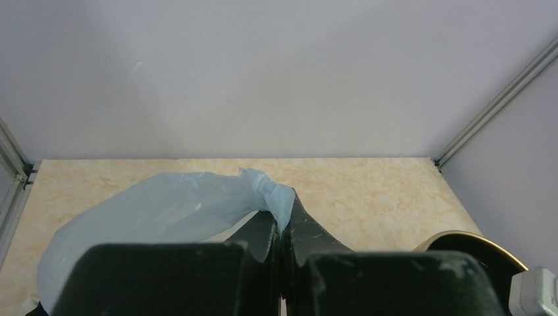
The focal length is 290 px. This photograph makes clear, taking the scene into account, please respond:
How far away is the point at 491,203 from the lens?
0.855 metres

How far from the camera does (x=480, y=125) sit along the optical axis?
875 millimetres

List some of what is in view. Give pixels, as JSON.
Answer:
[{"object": "bag", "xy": [164, 211]}]

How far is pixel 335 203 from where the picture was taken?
0.748 meters

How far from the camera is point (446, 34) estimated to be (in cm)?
61.7

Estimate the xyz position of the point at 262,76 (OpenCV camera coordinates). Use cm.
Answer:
(-4.3, -17.0, 58.9)

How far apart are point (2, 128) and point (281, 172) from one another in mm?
583

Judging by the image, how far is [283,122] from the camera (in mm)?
703

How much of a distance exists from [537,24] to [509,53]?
74 millimetres

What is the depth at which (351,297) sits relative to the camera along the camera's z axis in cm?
3.1

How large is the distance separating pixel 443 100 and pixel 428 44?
0.221 meters

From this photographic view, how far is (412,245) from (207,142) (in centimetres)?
57.8

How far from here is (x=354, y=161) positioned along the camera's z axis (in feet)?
2.859

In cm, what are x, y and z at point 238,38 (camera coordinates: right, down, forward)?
(-8.3, -21.8, 51.7)

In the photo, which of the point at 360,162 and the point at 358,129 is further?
the point at 360,162

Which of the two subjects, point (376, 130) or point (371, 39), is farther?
point (376, 130)

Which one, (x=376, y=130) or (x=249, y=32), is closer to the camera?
(x=249, y=32)

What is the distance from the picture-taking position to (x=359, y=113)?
2.442 feet
